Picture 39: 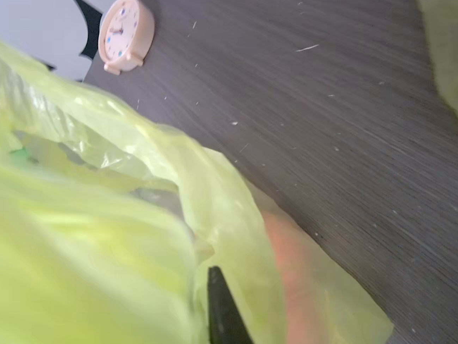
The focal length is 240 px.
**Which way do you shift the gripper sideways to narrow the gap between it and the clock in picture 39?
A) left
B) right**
A

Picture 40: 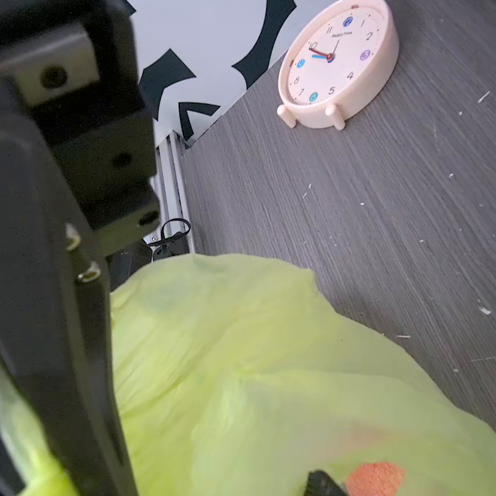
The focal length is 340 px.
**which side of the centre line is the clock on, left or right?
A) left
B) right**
B

